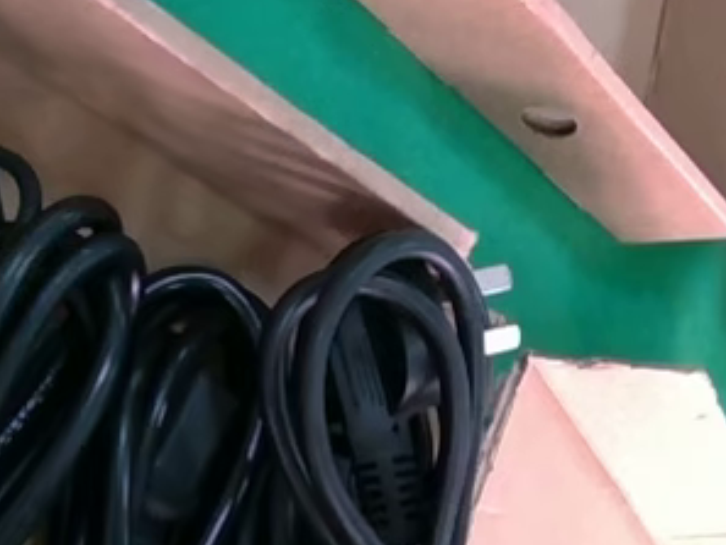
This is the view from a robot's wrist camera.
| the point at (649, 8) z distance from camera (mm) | 411 |
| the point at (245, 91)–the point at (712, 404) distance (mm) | 177 |
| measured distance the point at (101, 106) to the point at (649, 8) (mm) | 276 |
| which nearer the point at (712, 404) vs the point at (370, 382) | point at (370, 382) |
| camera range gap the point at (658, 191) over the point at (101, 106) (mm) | 115 |
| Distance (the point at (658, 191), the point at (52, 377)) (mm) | 226 |
